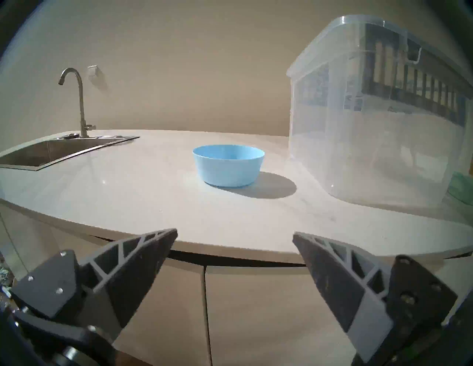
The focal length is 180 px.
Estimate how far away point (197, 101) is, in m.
1.090
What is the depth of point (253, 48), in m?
0.969
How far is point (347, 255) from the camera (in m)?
0.074
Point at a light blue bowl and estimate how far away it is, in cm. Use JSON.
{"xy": [224, 165], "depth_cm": 24.6}
